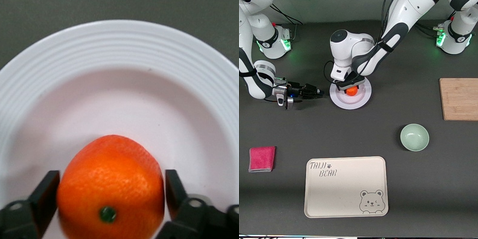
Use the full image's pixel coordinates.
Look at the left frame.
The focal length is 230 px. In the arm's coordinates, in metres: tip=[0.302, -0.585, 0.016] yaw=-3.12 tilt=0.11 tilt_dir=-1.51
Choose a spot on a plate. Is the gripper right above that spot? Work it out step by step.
Plate: pixel (126, 50)
Going straight down, the gripper lands at: (113, 189)
Error right in the picture: about 0.012 m
Error up in the picture: about 0.096 m
Picture right, in the arm's axes = (cos(yaw), sin(yaw)) = (cos(-3.12), sin(-3.12)) = (-1.000, -0.022)
Picture up, in the arm's axes = (-sin(yaw), cos(yaw)) = (0.022, -1.000)
Move = error right * picture right + error up * picture up = 0.012 * (-1.000, -0.022) + 0.096 * (0.022, -1.000) = (-0.010, -0.096) m
Goal = tip + move = (0.302, -0.585) + (-0.010, -0.096) = (0.292, -0.681) m
Distance to move = sqrt((-0.010)^2 + (-0.096)^2) = 0.097 m
Lined up (within 0.02 m)? 0.097 >= 0.02, so no
